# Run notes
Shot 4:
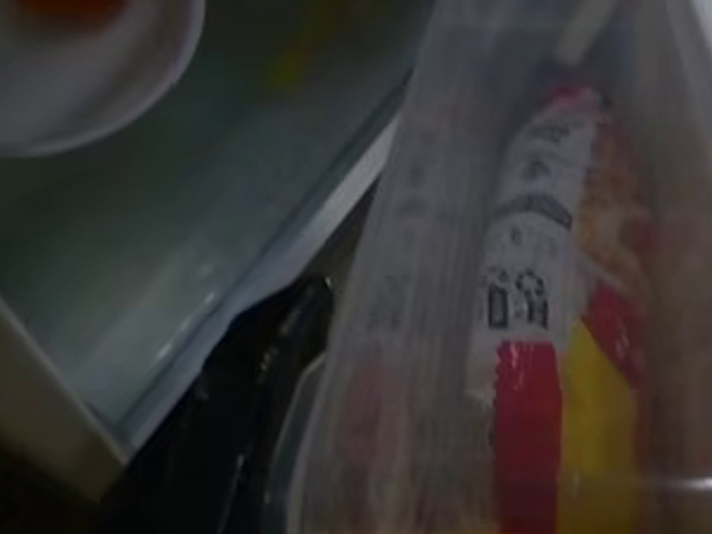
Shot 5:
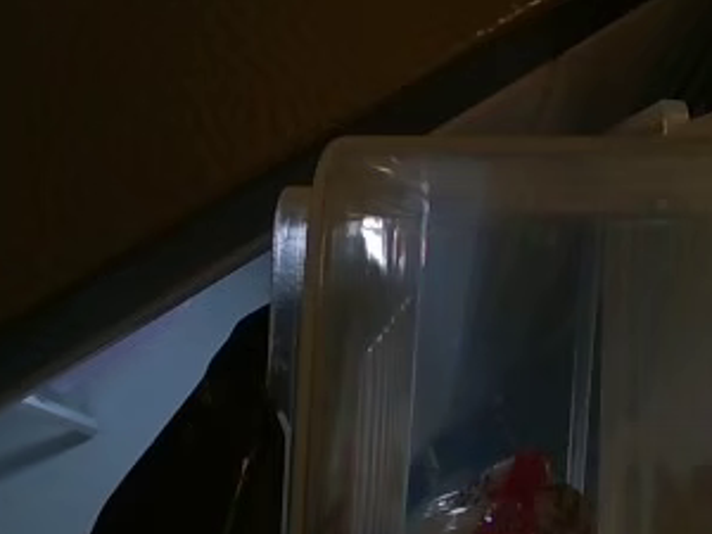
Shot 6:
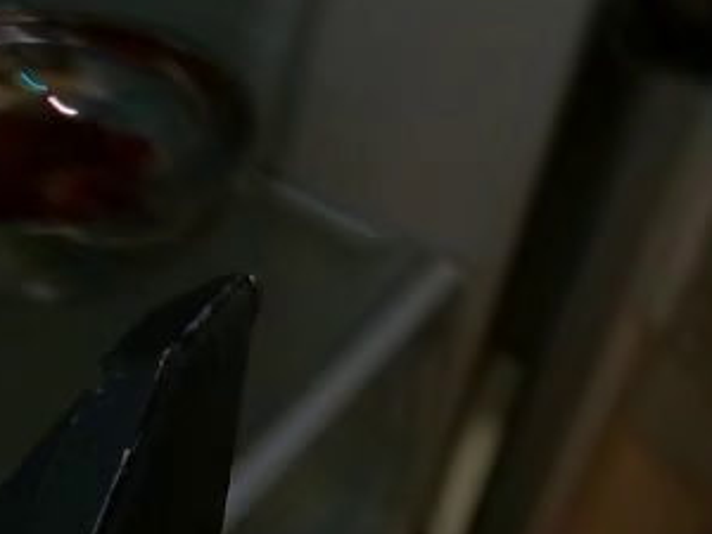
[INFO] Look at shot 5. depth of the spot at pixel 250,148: 161 mm
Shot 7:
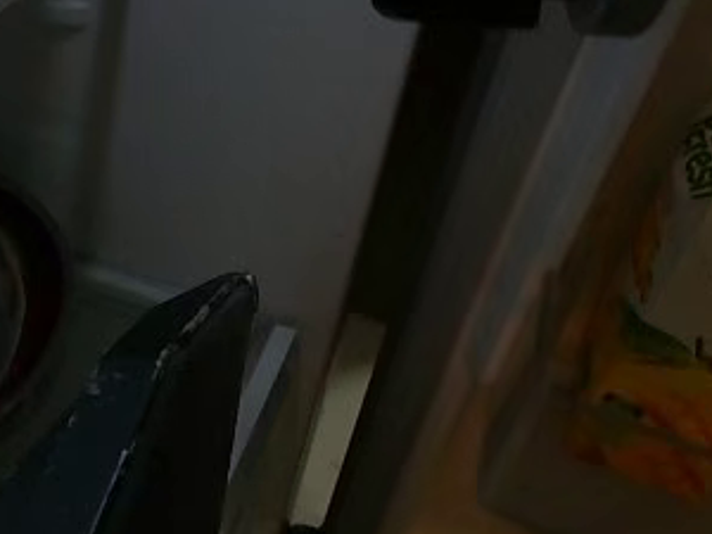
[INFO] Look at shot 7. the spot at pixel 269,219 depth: 489 mm
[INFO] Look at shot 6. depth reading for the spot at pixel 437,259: 517 mm
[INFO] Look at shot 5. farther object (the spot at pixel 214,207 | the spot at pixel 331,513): The spot at pixel 214,207
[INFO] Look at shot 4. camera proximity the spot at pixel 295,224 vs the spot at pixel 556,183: The spot at pixel 556,183
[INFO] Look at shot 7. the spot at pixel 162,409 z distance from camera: 83 mm
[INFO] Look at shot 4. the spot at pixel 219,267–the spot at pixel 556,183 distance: 365 mm
